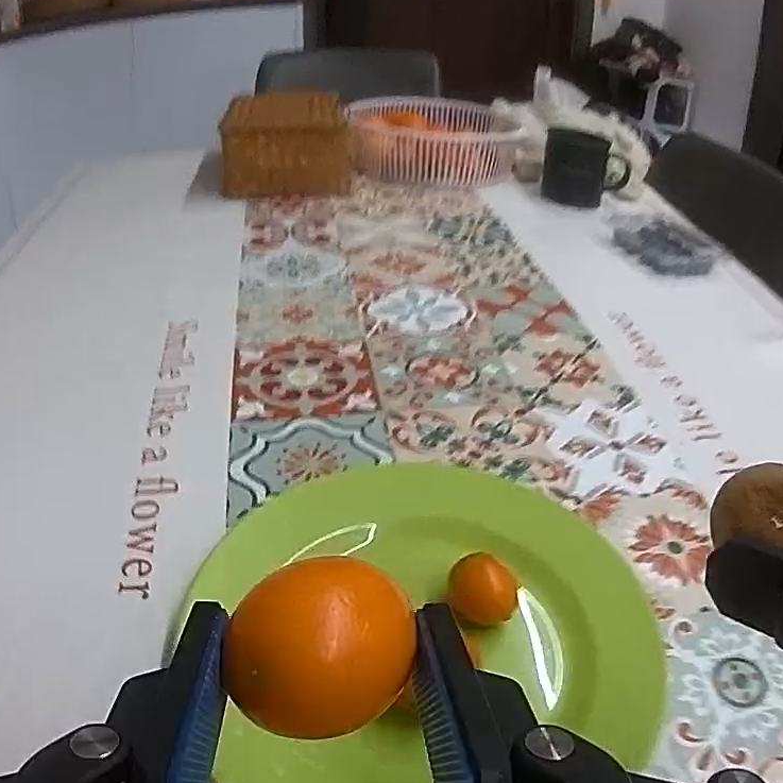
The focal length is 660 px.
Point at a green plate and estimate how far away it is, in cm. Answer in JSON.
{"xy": [583, 584], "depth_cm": 29.6}
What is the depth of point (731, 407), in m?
0.43
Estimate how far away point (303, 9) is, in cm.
146.9
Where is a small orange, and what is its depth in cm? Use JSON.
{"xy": [482, 586], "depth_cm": 27.9}
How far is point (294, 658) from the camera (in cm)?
9.9
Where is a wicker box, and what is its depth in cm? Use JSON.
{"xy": [283, 143], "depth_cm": 71.1}
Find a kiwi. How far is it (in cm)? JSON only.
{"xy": [764, 507], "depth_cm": 11.7}
